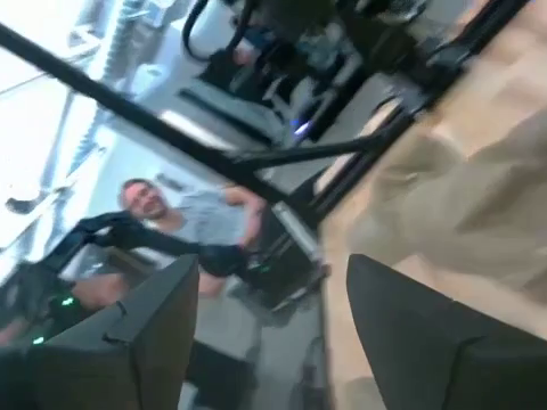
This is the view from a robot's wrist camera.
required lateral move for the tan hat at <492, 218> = Right.
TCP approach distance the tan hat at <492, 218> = 0.24 m.
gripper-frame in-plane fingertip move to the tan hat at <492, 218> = Right 0.24 m, down 0.08 m.
